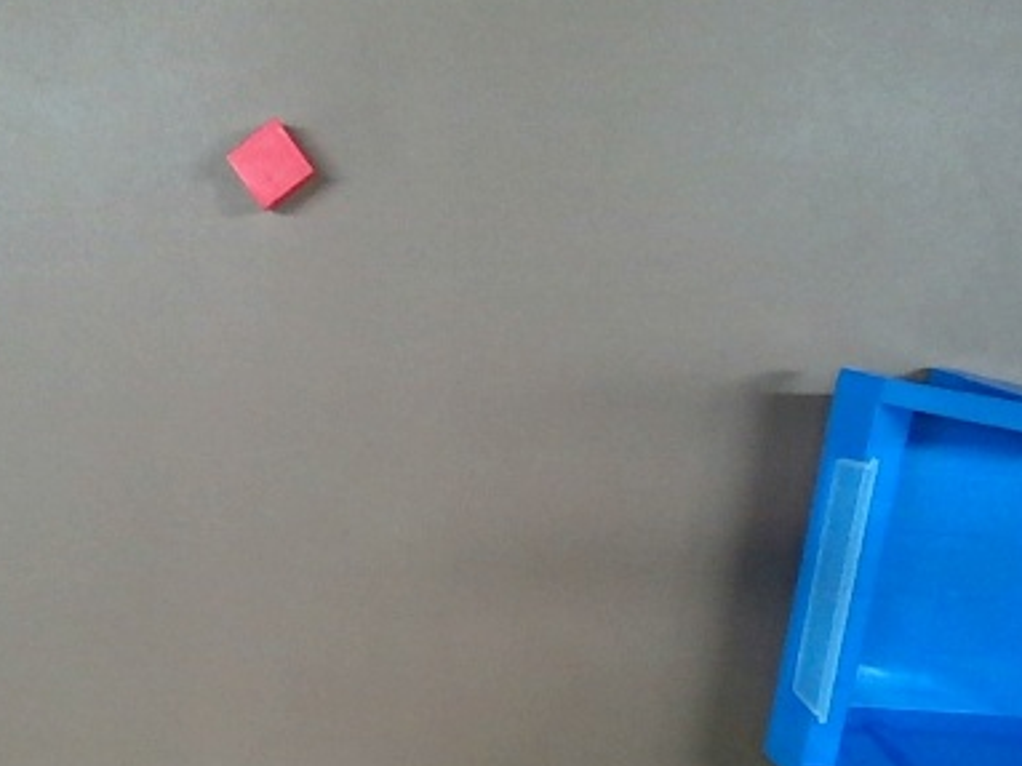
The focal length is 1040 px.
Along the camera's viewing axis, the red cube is 56.0 cm out.
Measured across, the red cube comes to 3.9 cm.
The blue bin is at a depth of 64.7 cm.
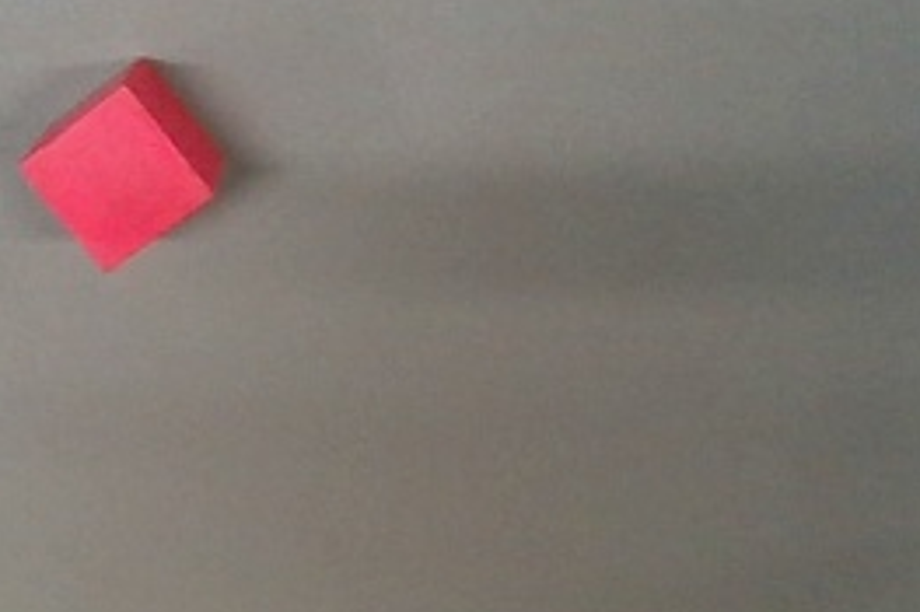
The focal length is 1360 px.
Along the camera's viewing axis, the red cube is 32.1 cm out.
